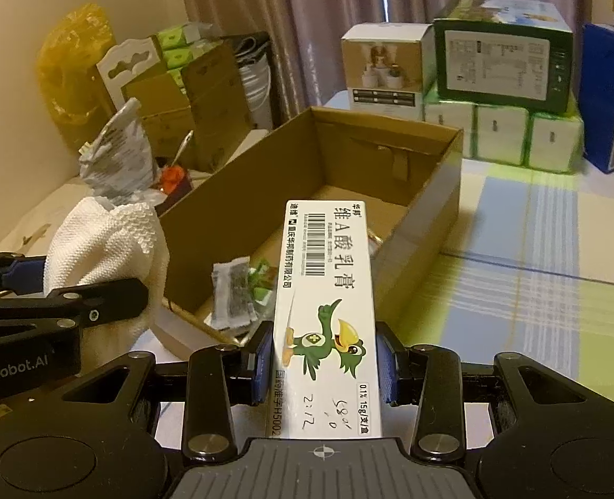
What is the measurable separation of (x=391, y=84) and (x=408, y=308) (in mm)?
382

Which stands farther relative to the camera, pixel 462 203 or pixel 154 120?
pixel 154 120

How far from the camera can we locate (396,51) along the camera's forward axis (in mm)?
548

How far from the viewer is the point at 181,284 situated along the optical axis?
0.41 m

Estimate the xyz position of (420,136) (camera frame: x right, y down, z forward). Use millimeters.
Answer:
(133, -132, 436)

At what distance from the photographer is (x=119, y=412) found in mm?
63

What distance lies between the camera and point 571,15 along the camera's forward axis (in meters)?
1.03

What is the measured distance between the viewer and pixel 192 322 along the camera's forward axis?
0.880ft

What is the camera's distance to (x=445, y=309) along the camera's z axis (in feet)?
1.29

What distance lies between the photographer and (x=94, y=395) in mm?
74

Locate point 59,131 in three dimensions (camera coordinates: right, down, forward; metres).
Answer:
(-1.093, -0.505, 1.417)

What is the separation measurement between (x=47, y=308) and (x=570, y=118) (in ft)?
2.04

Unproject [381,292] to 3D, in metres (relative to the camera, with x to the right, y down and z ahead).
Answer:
(0.059, 0.034, 0.310)

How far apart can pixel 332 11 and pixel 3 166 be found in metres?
1.54

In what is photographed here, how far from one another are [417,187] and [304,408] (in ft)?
1.38

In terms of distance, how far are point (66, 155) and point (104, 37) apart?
551 mm

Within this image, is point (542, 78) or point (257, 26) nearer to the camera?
point (542, 78)

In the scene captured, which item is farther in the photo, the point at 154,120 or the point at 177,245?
the point at 154,120

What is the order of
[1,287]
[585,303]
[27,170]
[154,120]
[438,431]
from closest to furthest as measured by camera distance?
[438,431] → [1,287] → [585,303] → [154,120] → [27,170]

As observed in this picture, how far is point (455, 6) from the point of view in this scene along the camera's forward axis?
1.698 ft

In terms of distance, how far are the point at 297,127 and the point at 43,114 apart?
4.722 ft

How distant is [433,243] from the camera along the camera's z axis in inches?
16.21

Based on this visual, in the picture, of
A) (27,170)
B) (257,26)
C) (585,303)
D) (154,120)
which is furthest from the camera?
(257,26)
